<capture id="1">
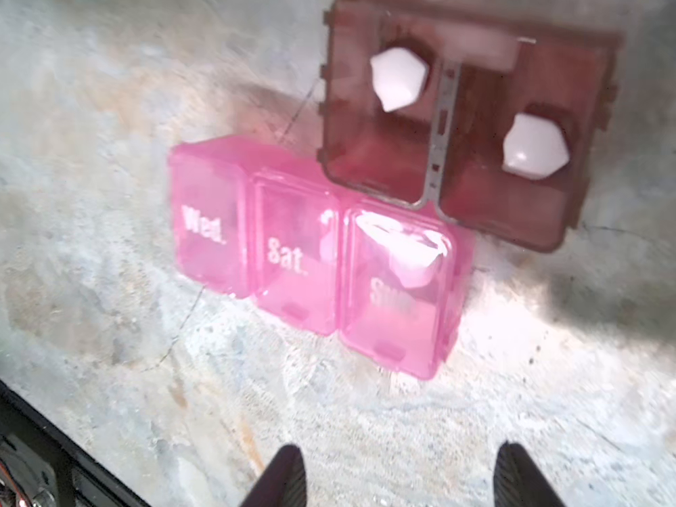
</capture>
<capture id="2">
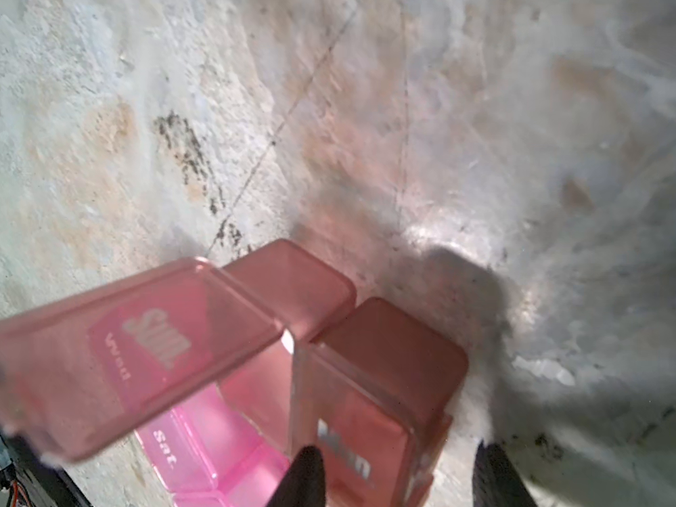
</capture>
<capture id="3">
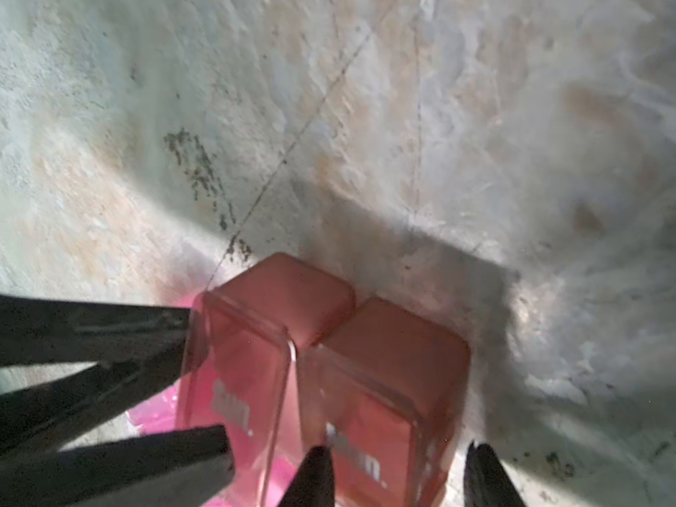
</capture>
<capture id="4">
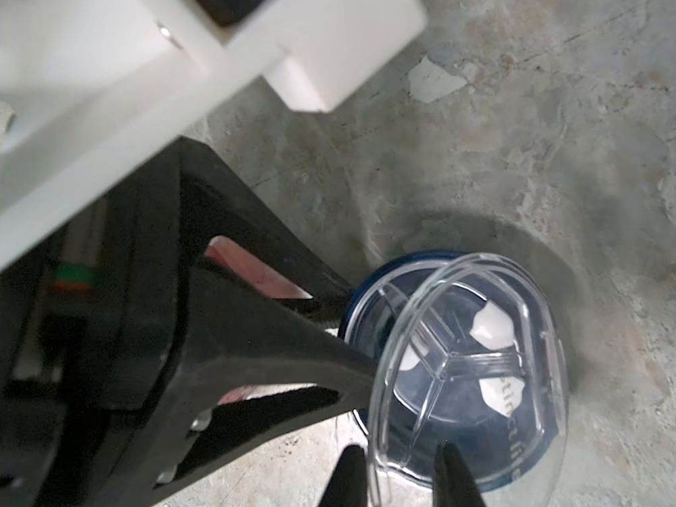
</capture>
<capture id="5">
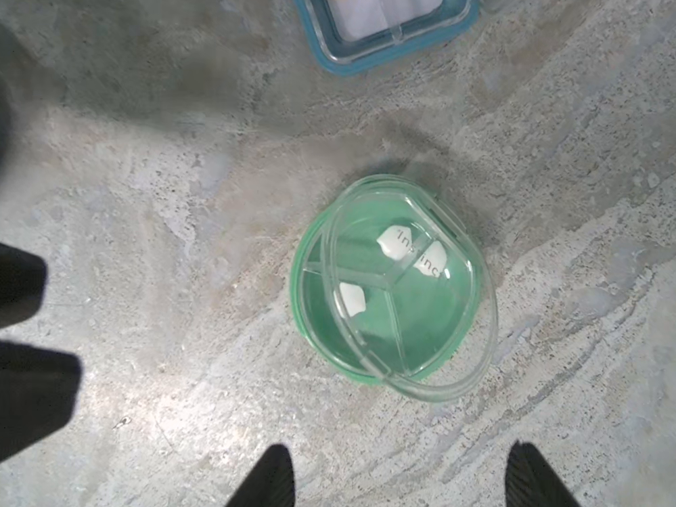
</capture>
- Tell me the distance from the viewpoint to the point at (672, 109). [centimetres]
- About 19.4 centimetres.
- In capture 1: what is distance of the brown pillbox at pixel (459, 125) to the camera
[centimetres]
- About 9.3 centimetres from the camera.
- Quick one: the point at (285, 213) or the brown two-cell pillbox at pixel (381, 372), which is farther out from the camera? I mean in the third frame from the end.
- That would be the point at (285, 213).
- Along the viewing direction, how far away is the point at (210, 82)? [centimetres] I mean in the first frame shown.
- Somewhere near 14.3 centimetres.
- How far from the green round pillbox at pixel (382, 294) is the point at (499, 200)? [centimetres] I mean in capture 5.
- Estimated: 6.7 centimetres.
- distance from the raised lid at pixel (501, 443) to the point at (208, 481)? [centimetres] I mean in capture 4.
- It's about 13.1 centimetres.
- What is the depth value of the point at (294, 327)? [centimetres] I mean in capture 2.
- Around 9.6 centimetres.
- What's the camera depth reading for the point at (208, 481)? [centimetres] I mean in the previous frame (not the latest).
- Depth: 21.6 centimetres.
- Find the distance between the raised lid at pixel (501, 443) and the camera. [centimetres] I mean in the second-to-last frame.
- Roughly 15.5 centimetres.
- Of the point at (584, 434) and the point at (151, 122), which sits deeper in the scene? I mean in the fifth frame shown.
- The point at (584, 434) is farther.
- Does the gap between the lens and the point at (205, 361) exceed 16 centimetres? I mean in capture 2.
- no
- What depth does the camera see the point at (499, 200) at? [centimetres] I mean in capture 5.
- About 19.9 centimetres from the camera.
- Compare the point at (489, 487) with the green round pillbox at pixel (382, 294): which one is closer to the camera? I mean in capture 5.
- The nearer one is the green round pillbox at pixel (382, 294).
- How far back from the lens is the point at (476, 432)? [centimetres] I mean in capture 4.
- I'd estimate 15.7 centimetres.
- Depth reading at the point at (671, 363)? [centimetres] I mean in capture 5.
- It's about 21.7 centimetres away.
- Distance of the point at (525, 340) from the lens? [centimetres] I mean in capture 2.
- Looks like 8.6 centimetres.
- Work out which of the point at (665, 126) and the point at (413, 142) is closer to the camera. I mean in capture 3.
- Pretty sure it's the point at (665, 126).
